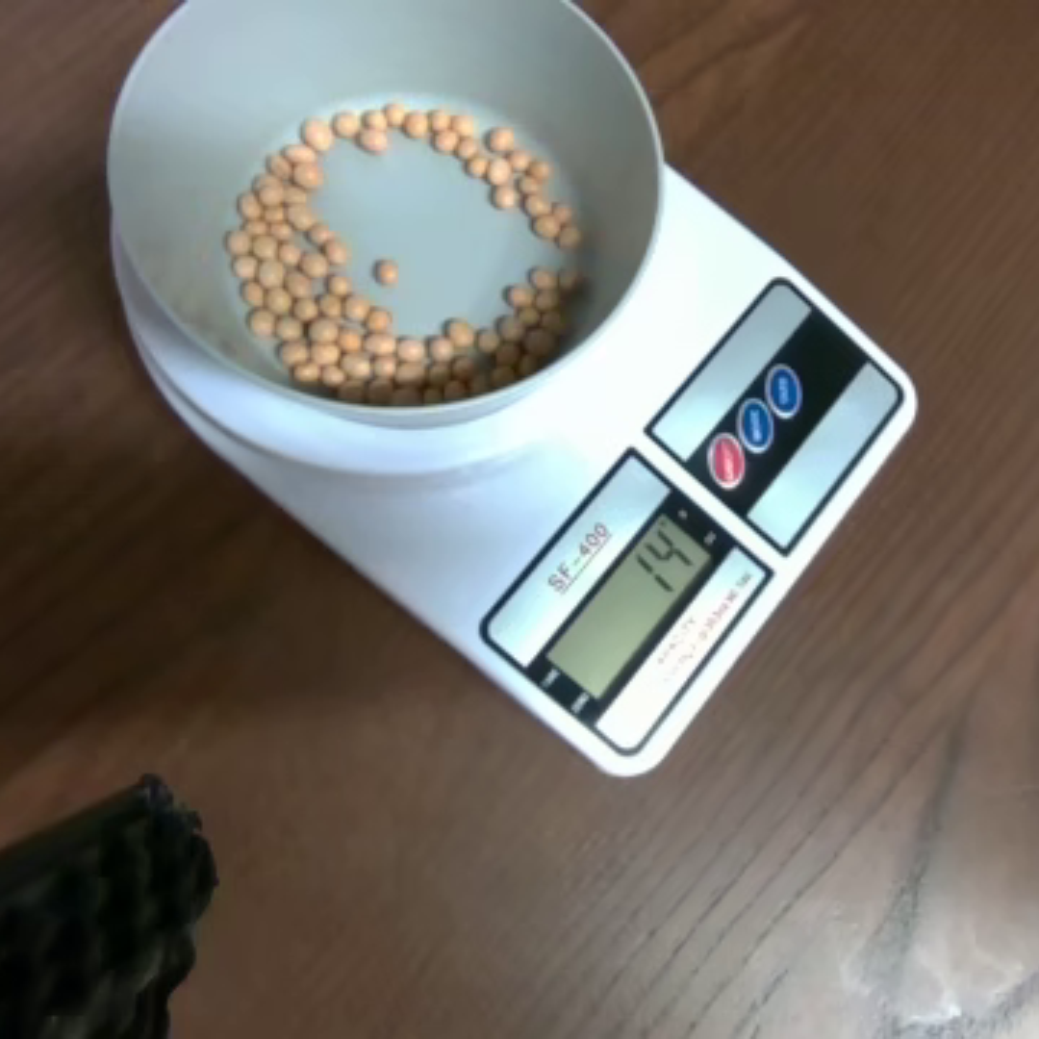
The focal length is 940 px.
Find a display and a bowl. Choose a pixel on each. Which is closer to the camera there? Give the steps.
Display: pixel (656, 572), depth ≈ 26.4 cm
Bowl: pixel (252, 67), depth ≈ 22.9 cm
Depths: 22.9 < 26.4
Closer to the camera: bowl
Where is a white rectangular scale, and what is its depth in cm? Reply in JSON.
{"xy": [598, 558], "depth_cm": 26.1}
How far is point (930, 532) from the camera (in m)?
0.302
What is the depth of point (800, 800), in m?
0.274
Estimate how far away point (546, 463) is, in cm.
26.2
